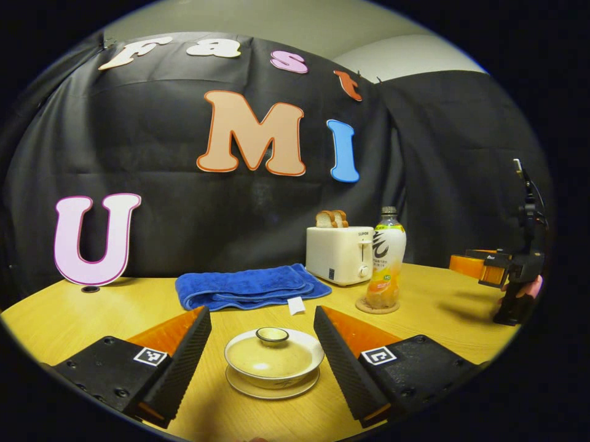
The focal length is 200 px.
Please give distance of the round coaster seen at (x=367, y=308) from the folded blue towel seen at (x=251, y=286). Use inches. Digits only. 9.9
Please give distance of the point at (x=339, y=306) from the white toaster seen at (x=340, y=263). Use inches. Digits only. 5.3
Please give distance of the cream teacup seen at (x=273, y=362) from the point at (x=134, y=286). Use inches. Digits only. 17.8
